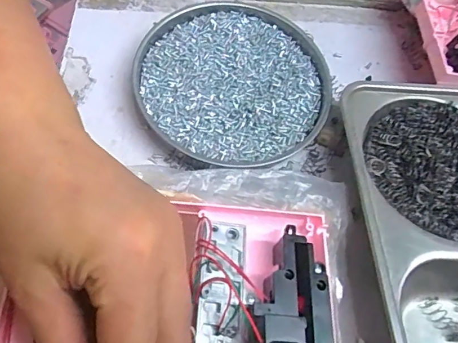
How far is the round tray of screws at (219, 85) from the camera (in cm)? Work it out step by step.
Opposite edges: (131, 82), (331, 82)
True size ≈ 14.4 cm
Apparent size = 331 − 131 = 200 px
Focal length ≈ 450 px
Distance from the camera = focal length × true size / apparent size = 450 × 14.4 / 200 = 32.4 cm
